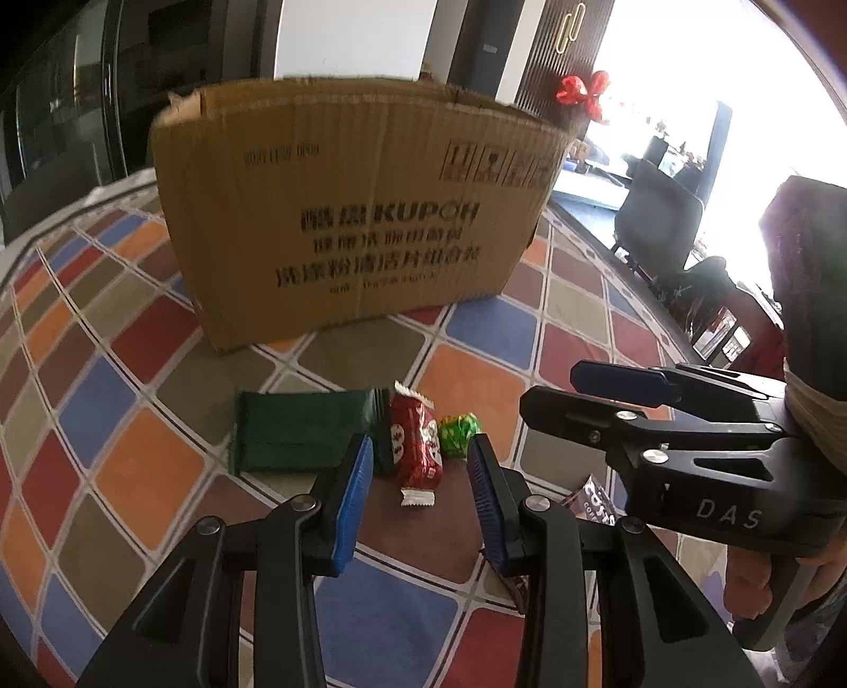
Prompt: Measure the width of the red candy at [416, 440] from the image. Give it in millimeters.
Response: 24 millimeters.

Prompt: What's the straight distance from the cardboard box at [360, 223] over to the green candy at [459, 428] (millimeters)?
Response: 118 millimeters.

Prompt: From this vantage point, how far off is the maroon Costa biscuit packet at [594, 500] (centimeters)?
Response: 16.6 centimeters.

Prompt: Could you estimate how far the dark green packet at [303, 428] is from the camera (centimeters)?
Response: 16.3 centimeters.

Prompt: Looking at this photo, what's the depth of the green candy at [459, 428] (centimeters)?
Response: 16.6 centimeters.

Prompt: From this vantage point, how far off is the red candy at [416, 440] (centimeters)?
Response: 15.6 centimeters.

